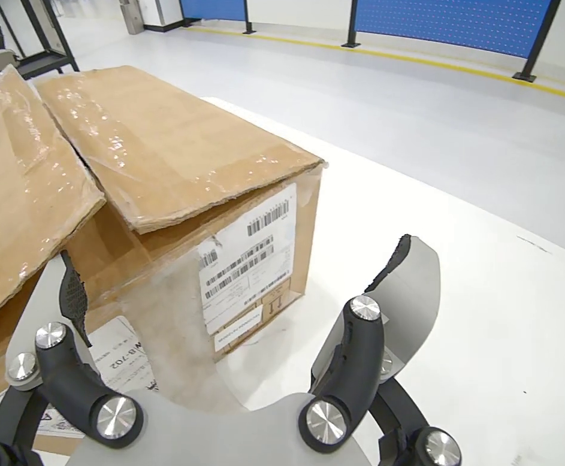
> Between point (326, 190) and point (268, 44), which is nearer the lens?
point (326, 190)
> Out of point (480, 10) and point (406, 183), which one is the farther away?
point (480, 10)
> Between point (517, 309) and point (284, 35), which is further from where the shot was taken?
point (284, 35)
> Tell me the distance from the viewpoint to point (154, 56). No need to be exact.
296 cm
